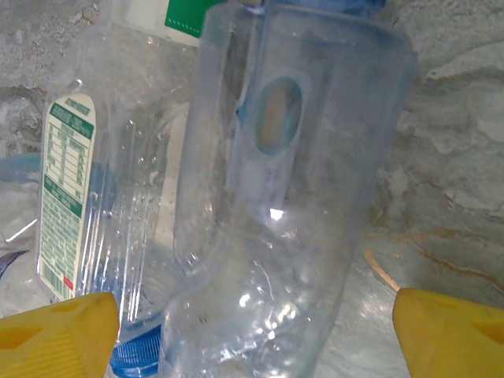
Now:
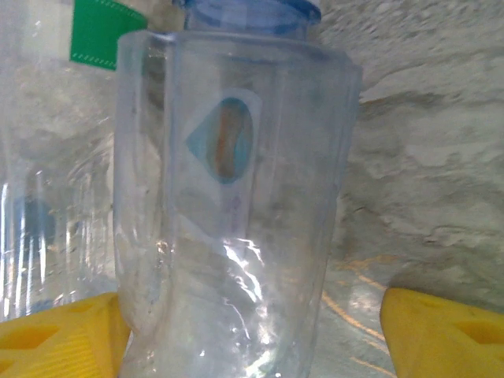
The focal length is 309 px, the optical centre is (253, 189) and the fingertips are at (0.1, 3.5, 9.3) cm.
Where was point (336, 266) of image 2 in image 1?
[392, 238]
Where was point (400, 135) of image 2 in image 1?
[473, 111]
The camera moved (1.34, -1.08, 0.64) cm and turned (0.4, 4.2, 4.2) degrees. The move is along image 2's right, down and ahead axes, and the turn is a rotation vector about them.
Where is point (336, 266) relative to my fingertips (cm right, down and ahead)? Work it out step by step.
Match in image 1: (392, 238)
Lens distortion: small
Without the rotation = (392, 238) rotated by (-0.4, -4.2, -4.2) degrees = (369, 230)
Shift in y = 230 - 266 = -36 px
Pixels from centre = 230 - 189 = 41 px
Depth = (focal length * move down - pixels from centre * move ahead) / shift = (309 * (-1.08) - 41 * 0.64) / (-36) = (-333.72 - 26.24) / (-36) = -359.96 / (-36) = 10.0 cm
Right of the camera = (x - centre x) * depth / focal length = (336 - 253) * 10.0 / 309 = 2.7 cm
Down from the camera = (y - centre y) * depth / focal length = (266 - 189) * 10.0 / 309 = 2.5 cm
Offset = (right, down, depth) - fingertips = (2.7, 2.5, 10.0) - (0.1, 3.5, 9.3) = (2.6, -1.0, 0.7) cm
Between the fingers? maybe
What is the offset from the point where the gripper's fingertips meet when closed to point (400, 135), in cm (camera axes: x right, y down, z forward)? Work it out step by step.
Match in image 1: (473, 111)
Lens distortion: small
Without the rotation = (473, 111) rotated by (-0.4, -4.2, -4.2) degrees = (434, 103)
Shift in x = 434 - 400 = 34 px
Pixels from centre = 434 - 253 = 181 px
Depth = (focal length * move right - pixels from centre * move ahead) / shift = (309 * 1.34 - 181 * 0.64) / 34 = (414.06 - 115.84) / 34 = 298.22 / 34 = 8.8 cm
Right of the camera = (x - centre x) * depth / focal length = (400 - 253) * 8.8 / 309 = 4.2 cm
Down from the camera = (y - centre y) * depth / focal length = (135 - 189) * 8.8 / 309 = -1.5 cm
Offset = (right, down, depth) - fingertips = (4.2, -1.5, 8.8) - (0.1, 3.5, 9.3) = (4.1, -5.0, -0.5) cm
Between the fingers? no
